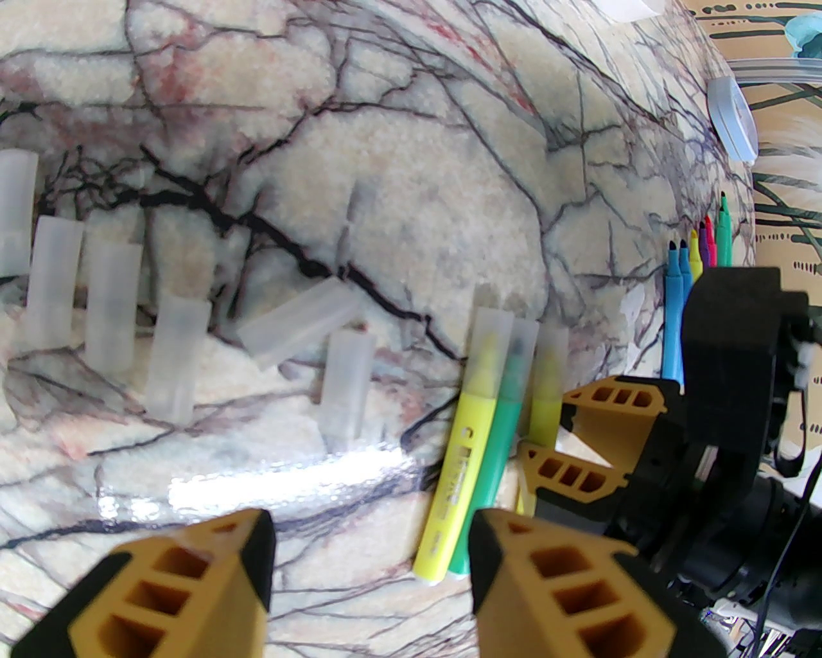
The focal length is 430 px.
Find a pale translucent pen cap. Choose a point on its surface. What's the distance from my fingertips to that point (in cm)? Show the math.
Where the fingertips would meet: at (350, 513), depth ≈ 9.2 cm
Pale translucent pen cap: at (347, 380), depth ≈ 14.9 cm
Ahead = object depth - fingertip depth = 14.9 - 9.2 = 5.7 cm
Right of the fingertips ≈ -0.4 cm
Down from the fingertips ≈ -2.3 cm
Distance = √(ahead² + right² + down²) = √(5.7² + (-0.4)² + (-2.3)²) = 6.2 cm
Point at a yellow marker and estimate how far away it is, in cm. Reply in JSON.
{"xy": [492, 325], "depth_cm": 16.5}
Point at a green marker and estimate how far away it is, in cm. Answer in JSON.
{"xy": [523, 337], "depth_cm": 17.6}
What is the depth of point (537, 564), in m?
0.07
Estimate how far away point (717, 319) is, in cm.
8.4
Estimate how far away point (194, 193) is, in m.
0.12
